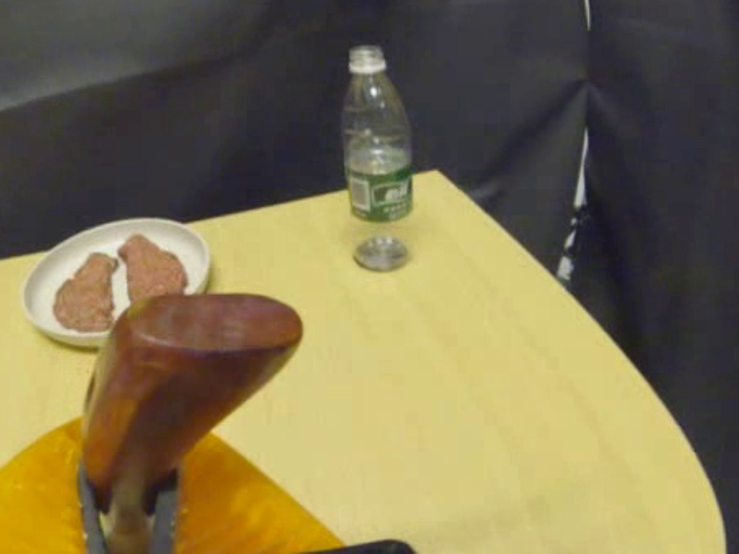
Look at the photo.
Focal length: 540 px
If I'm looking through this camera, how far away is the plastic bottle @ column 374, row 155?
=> Maybe 44.6 centimetres.
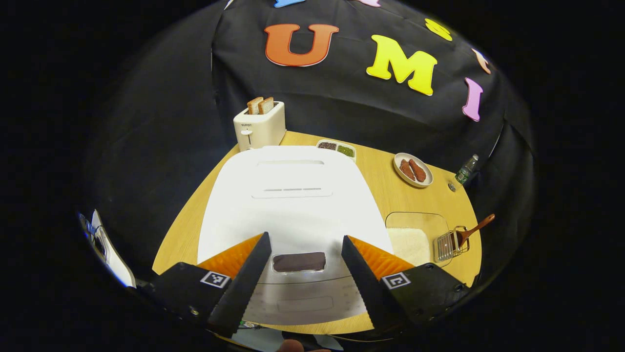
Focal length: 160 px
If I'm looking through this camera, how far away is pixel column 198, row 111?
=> Maybe 47.3 centimetres.
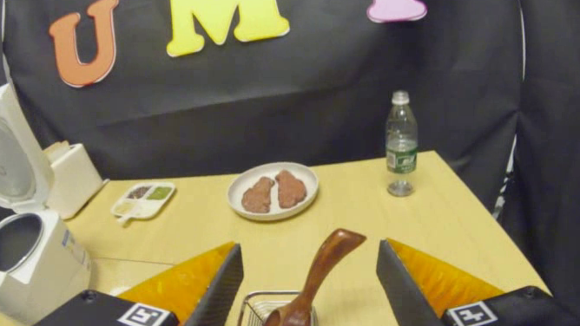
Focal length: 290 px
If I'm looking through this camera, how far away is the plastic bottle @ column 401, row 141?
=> Maybe 46.6 centimetres.
